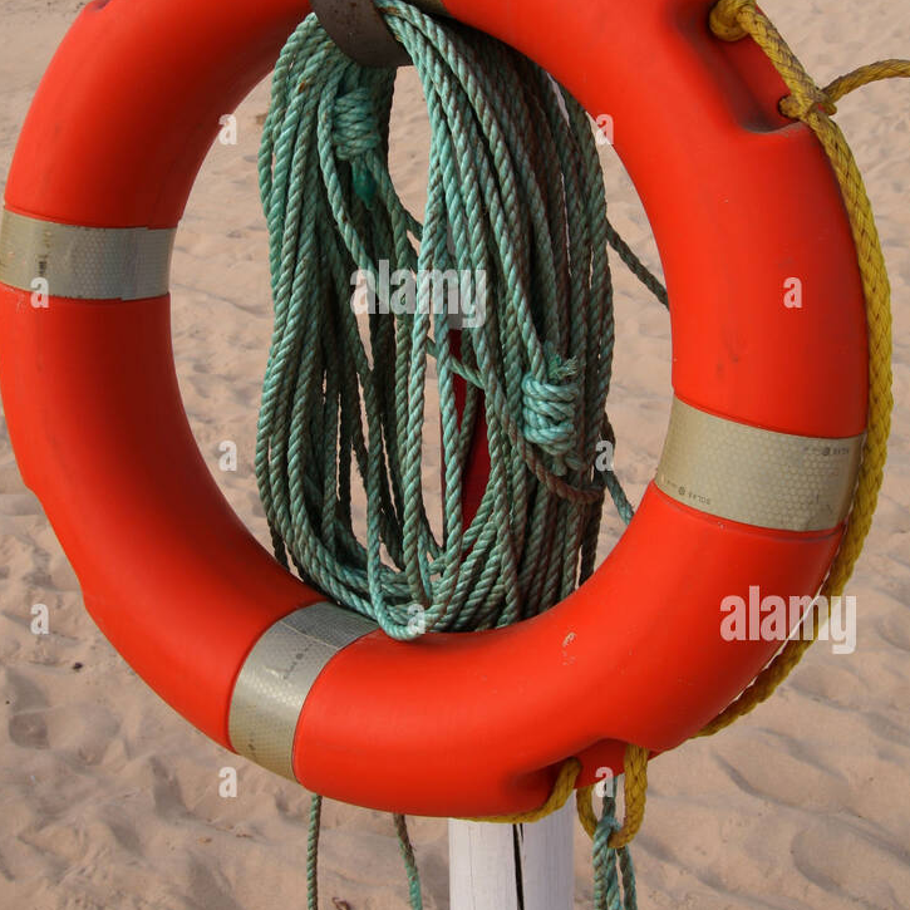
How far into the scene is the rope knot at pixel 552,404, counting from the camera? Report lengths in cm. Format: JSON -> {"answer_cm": 132.2}
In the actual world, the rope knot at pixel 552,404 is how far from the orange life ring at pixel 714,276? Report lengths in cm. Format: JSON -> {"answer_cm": 18.9}
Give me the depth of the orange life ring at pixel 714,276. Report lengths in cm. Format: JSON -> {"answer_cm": 120.3}
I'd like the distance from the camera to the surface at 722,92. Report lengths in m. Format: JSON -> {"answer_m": 1.208}
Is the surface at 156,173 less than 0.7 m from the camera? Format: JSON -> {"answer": false}
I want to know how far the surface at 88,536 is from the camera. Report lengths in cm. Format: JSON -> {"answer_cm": 145.3}
